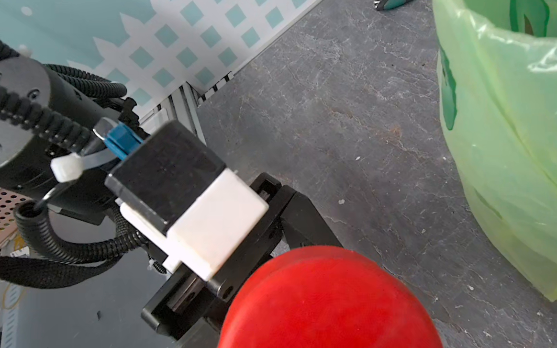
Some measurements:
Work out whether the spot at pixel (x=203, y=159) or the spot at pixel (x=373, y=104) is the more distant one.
spot at pixel (x=373, y=104)
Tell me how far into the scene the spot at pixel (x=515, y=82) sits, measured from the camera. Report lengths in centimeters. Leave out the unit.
10.4
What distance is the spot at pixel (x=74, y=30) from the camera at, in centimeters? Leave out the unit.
59.3
